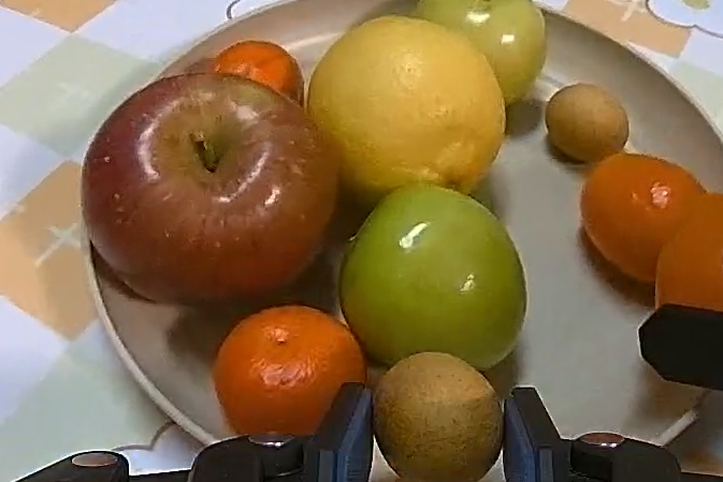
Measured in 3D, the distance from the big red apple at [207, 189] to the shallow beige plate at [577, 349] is 110 mm.
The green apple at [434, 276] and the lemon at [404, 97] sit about 52 mm from each other.
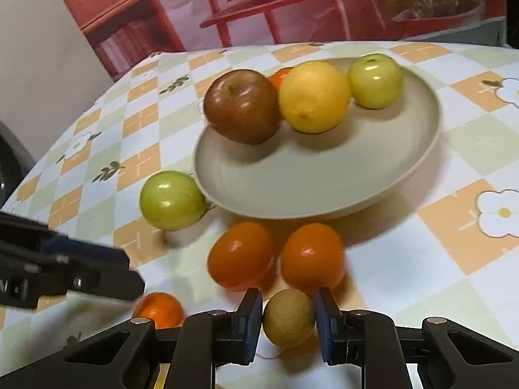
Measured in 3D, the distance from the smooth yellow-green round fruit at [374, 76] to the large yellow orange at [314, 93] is 55 mm.
